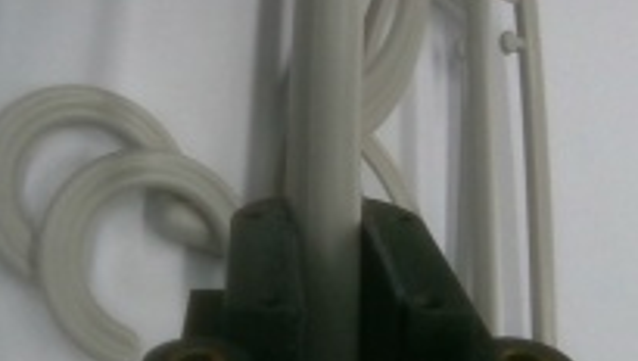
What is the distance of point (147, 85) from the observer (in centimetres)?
21.8

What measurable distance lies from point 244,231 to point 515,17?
0.290 meters

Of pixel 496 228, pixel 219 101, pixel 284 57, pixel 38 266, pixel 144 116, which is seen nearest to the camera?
pixel 38 266

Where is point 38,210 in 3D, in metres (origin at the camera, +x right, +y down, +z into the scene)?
(-0.080, 0.008, 0.187)

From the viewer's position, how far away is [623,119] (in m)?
0.383

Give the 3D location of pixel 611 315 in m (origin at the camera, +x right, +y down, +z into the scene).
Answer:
(0.138, 0.065, 0.333)

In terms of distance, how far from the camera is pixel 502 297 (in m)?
0.290

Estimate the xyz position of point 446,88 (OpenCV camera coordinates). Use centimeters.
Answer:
(5.5, -4.0, 30.4)

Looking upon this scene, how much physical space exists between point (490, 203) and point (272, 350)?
0.235 m

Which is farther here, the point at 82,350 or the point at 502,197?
the point at 502,197

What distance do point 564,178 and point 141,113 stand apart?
0.218 metres

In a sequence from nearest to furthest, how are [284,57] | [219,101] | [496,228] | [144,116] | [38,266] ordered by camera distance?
[38,266] < [144,116] < [219,101] < [284,57] < [496,228]

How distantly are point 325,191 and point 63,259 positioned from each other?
118 millimetres

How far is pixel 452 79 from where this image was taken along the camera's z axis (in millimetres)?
308

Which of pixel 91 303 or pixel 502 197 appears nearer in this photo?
pixel 91 303

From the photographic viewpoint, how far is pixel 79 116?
199mm

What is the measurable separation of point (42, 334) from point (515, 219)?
0.689ft

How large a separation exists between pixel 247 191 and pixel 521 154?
15.1cm

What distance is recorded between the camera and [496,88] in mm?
325

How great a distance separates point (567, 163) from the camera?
34.3 cm

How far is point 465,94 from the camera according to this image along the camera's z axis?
1.012 ft

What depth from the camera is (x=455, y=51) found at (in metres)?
0.314

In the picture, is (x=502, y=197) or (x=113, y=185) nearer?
(x=113, y=185)
